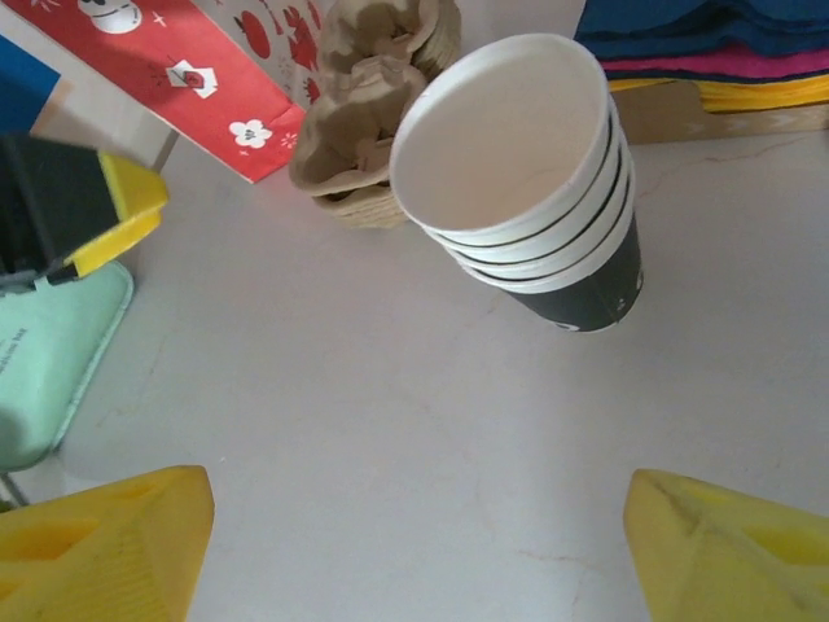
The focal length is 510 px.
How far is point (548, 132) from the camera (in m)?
0.181
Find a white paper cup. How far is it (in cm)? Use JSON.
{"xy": [499, 148], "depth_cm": 19.7}
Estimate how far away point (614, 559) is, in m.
0.258
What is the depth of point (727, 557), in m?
0.065
